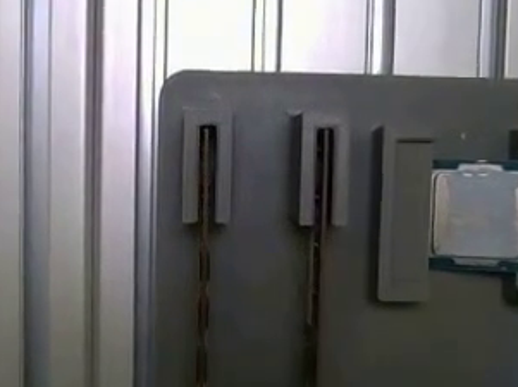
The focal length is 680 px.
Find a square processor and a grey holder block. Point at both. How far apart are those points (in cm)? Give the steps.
Square processor: pixel (482, 200), depth ≈ 22.1 cm
Grey holder block: pixel (407, 159), depth ≈ 22.0 cm
Offset across the image ≈ 2.9 cm
Depth offset = 22.1 − 22.0 = 0.1 cm
Straight-line distance = √(offset across the image² + depth offset²) = √(2.9² + 0.1²) = 2.9 cm
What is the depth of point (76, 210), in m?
0.23
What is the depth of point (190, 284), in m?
0.23
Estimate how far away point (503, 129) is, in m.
0.23
